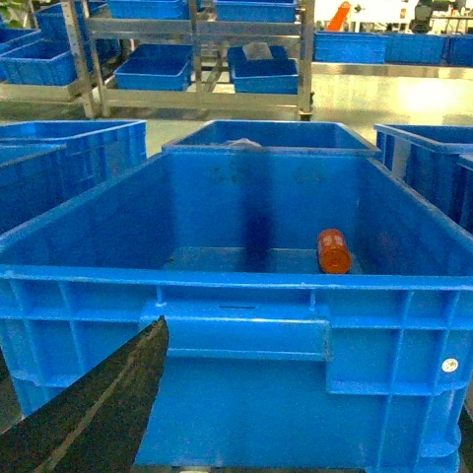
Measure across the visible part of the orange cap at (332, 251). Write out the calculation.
True size ≈ 4.3 cm
Endpoints: (317, 251), (348, 251)
Size in pixels = 348 − 317 = 31 px
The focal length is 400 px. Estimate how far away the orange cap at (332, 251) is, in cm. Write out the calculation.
Depth = focal length × true size / size in pixels = 400 × 4.3 / 31 = 55.5 cm
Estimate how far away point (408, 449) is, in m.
0.273
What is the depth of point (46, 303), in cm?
22.1
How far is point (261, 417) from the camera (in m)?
0.257
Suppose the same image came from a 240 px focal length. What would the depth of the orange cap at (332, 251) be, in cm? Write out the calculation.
Depth = focal length × true size / size in pixels = 240 × 4.3 / 31 = 33.3 cm
